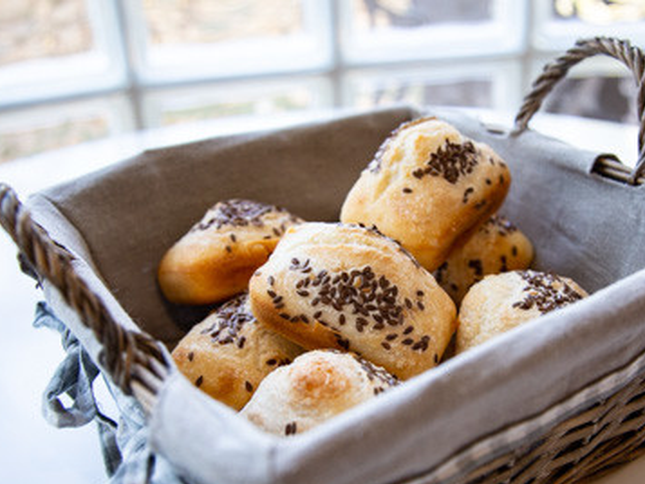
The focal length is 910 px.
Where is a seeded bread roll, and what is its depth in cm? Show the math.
Pixel: (355, 297)
Endpoints: (262, 266), (452, 335)
Apparent size = √((452 - 262)² + (335 - 266)²) = 202 px
True size ≈ 8.9 cm
Distance = focal length · true size / apparent size = 910 · 8.9 / 202 = 40.1 cm
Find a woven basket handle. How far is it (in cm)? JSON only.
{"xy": [91, 309], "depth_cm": 30.1}
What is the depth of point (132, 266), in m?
0.480
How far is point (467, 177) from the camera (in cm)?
46.2
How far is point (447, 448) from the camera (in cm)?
28.7
